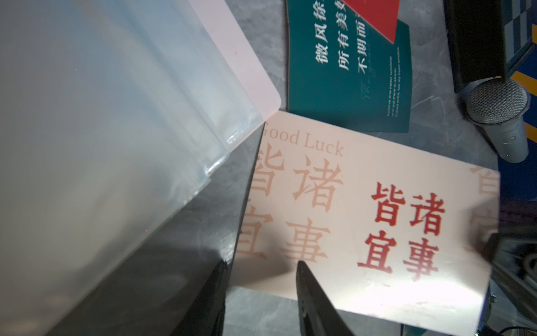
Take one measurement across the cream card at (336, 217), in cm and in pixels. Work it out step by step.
Real size ≈ 14.3 cm
Edge pixels: (248, 196), (480, 251)
Apparent size = √((480 − 248)² + (251 − 196)²) = 238 px
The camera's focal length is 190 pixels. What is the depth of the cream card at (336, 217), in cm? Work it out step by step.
Distance from the camera = focal length × real size ÷ apparent size = 190 × 14.3 ÷ 238 = 11.4 cm
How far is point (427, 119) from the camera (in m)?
0.199
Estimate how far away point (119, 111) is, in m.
0.075
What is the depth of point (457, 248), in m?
0.111
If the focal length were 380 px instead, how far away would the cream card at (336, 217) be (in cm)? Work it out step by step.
Distance from the camera = focal length × real size ÷ apparent size = 380 × 14.3 ÷ 238 = 22.8 cm
